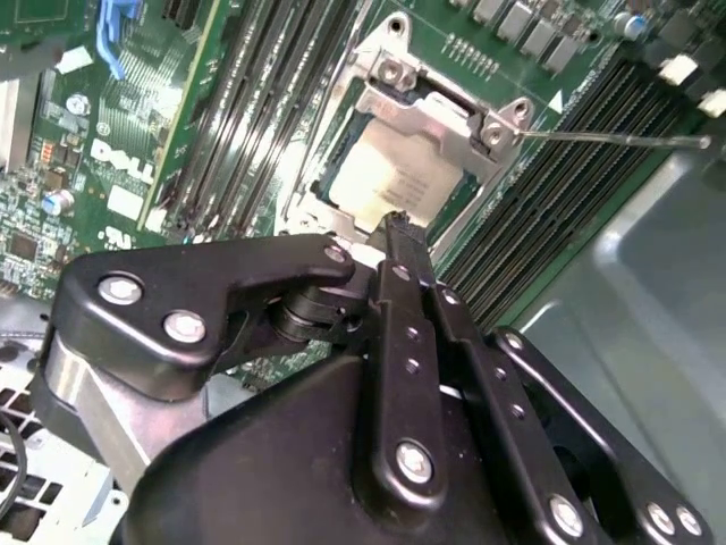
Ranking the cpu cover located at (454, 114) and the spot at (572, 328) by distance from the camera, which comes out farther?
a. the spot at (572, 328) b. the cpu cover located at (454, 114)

a

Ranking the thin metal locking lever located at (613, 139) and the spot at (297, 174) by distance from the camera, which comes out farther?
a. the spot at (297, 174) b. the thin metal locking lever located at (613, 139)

a

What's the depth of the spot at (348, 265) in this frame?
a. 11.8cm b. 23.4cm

a

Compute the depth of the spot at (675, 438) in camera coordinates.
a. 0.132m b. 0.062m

a

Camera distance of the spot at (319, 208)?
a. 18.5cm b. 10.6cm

a

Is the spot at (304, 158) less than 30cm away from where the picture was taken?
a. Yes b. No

a

